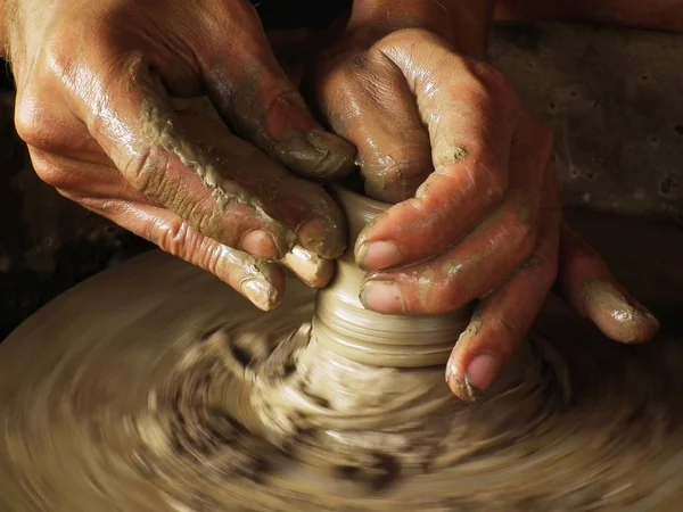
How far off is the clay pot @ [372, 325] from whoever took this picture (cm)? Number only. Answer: 71.0
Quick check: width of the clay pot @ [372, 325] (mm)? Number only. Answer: 65
